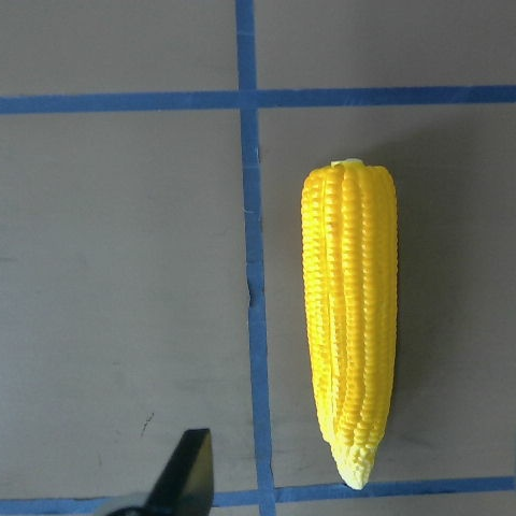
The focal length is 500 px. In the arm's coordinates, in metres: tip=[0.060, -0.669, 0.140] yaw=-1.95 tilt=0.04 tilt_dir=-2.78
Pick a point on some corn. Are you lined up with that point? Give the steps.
Corn: at (350, 324)
Where the gripper would land: (339, 345)
Offset right in the picture ≈ 0.005 m
Offset up in the picture ≈ 0.012 m
Picture right, in the arm's axes = (cos(yaw), sin(yaw)) = (cos(-1.95), sin(-1.95)) = (-0.370, -0.929)
Picture up, in the arm's axes = (-sin(yaw), cos(yaw)) = (0.929, -0.370)
Move = offset right × picture right + offset up × picture up = 0.005 × (-0.370, -0.929) + 0.012 × (0.929, -0.370) = (0.009, -0.009) m
Target = tip + move = (0.060, -0.669) + (0.009, -0.009) = (0.069, -0.678) m
Length of the move = √(0.009² + (-0.009)²) = 0.013 m
Lined up (within 0.02 m)? 0.013 < 0.02, so yes
